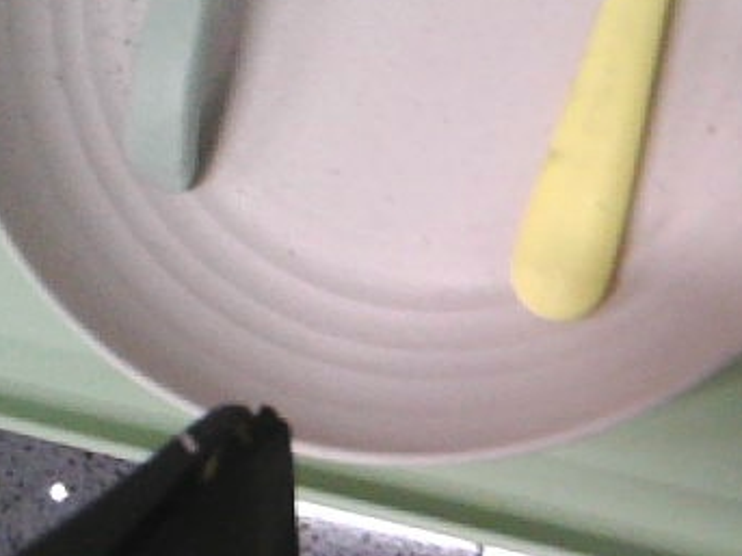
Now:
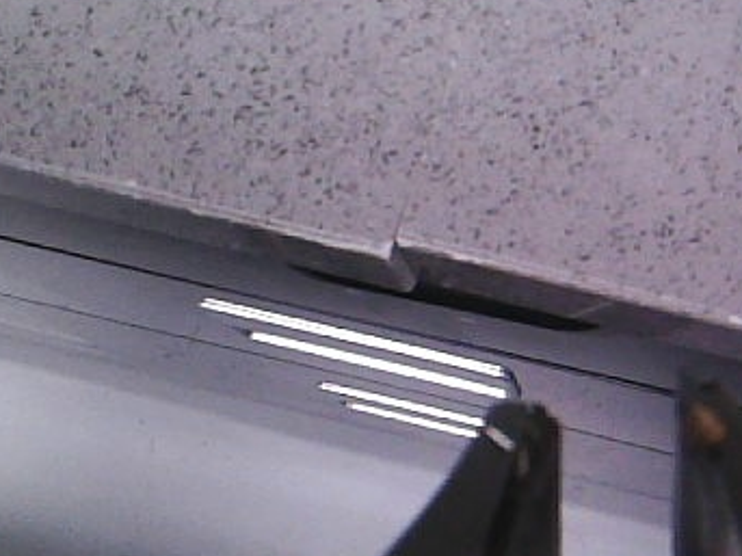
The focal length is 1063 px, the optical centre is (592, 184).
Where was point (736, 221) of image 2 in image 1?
out of view
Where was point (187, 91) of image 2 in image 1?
out of view
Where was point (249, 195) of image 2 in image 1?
out of view
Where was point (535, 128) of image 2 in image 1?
out of view
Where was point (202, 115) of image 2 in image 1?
out of view
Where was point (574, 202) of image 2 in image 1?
out of view
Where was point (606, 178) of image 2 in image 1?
out of view
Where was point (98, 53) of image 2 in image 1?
out of view
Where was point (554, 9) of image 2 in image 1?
out of view
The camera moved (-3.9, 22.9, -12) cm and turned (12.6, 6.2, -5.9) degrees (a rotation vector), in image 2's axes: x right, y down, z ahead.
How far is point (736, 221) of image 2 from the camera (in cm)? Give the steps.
Same point in image 1: out of view, so can't triangulate
Depth ≈ 29.1 cm
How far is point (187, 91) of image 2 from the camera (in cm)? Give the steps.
Same point in image 1: out of view, so can't triangulate
Depth ≈ 30.5 cm
